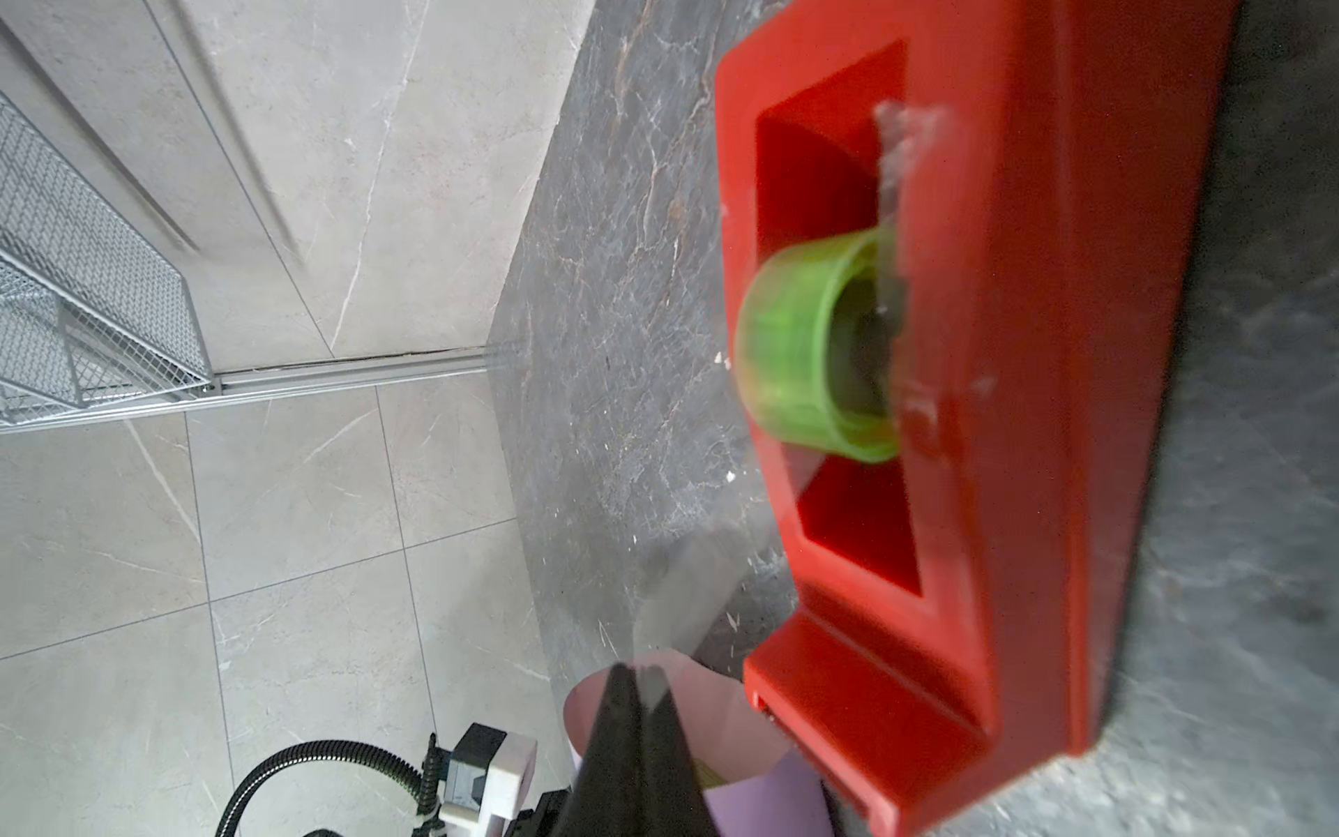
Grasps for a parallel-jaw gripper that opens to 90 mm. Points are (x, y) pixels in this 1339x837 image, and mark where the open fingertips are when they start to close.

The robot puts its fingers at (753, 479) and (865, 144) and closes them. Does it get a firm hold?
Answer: No

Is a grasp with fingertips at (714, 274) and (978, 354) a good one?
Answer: Yes

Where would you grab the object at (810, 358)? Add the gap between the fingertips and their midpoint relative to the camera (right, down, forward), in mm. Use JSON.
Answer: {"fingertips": [[721, 349], [921, 352]], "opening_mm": 45, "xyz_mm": [29, -12, 85]}

